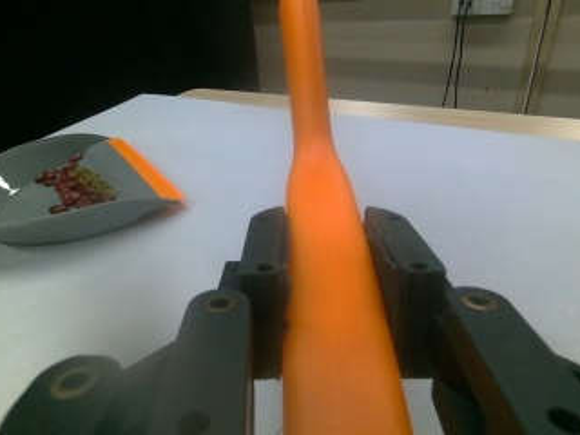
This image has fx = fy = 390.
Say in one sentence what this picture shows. A robot gripper grasps an orange handle over a white table, with a grey and orange dustpan holding small red and green pieces off to the left.
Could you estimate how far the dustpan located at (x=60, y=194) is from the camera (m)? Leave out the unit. 0.336
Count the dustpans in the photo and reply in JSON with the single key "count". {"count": 1}
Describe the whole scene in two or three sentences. A dark two-fingered gripper holds a long orange handle-like object above a white tabletop. To the left is a grey dustpan with an orange edge, holding a small pile of dark red and green bits. Behind the table are a dark area on the left and a pale wall with a socket and black cables on the right.
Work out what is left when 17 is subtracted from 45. Subtracting 17 from 45 leaves 28.
